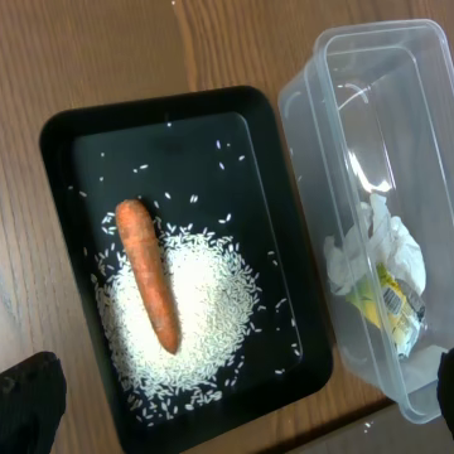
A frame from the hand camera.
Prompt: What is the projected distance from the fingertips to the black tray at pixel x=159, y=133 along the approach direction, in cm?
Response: 28.4 centimeters

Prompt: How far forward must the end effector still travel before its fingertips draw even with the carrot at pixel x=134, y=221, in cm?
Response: 21.8 centimeters

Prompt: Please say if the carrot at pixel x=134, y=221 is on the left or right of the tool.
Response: Left

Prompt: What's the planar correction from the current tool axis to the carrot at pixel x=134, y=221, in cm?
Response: 8.8 centimeters to the left; 6.4 centimeters down

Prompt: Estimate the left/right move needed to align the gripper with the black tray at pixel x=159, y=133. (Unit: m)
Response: 0.076 meters to the left

